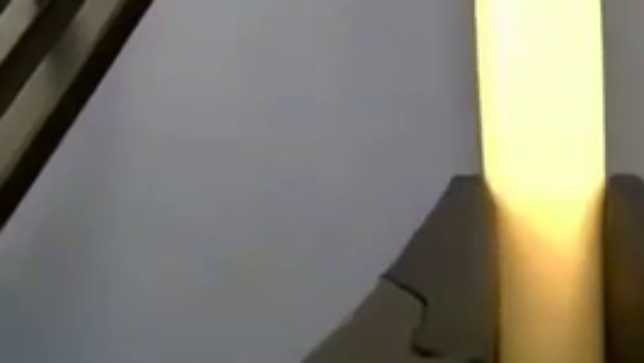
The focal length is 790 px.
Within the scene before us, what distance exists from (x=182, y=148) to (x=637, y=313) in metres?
0.054

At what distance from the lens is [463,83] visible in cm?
9.3

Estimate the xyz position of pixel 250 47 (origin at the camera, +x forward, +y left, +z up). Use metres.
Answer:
(0.101, 0.009, 0.017)

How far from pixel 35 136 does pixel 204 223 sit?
0.025 m

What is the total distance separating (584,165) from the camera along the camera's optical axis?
0.274ft

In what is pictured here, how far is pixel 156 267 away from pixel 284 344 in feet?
0.056

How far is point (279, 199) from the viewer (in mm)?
91

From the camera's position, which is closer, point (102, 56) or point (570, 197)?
point (570, 197)

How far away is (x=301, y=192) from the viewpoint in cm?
9.1

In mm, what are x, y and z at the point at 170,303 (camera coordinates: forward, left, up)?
(89, 15, -13)

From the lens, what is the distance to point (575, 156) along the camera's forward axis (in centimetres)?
8.3

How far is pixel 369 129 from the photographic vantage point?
0.093 m

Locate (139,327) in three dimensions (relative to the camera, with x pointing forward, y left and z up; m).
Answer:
(0.088, 0.018, -0.015)

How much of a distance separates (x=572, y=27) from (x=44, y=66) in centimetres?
6.5

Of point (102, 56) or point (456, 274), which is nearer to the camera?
point (456, 274)

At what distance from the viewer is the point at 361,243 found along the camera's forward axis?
87 mm

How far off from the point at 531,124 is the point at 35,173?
0.059 m

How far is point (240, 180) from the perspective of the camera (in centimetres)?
9.3

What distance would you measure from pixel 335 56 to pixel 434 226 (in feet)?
0.090

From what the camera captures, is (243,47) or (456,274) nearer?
(456,274)

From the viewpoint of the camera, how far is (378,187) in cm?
9.0
